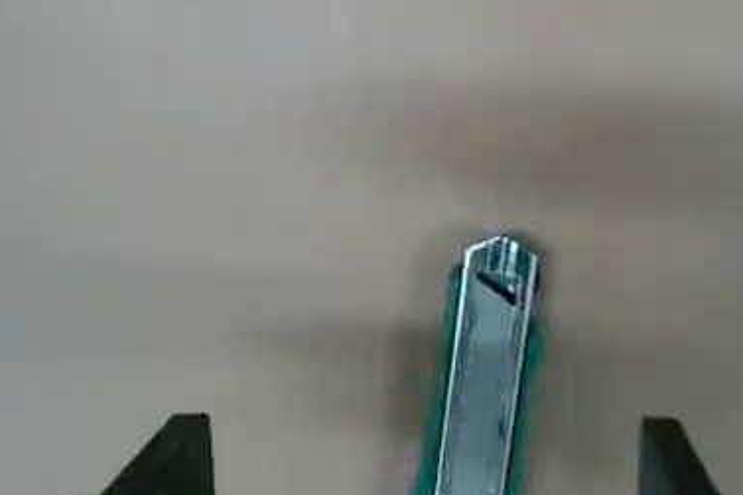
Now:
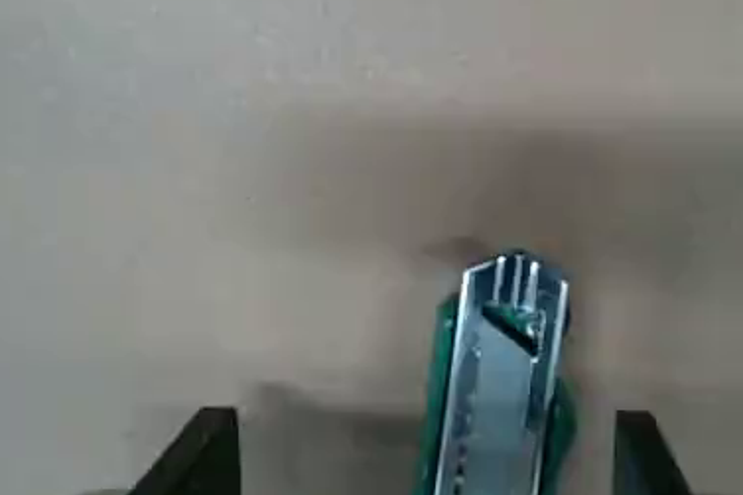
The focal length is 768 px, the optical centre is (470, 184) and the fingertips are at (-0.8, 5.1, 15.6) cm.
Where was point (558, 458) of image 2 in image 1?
[530, 374]
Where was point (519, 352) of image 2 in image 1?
[504, 302]
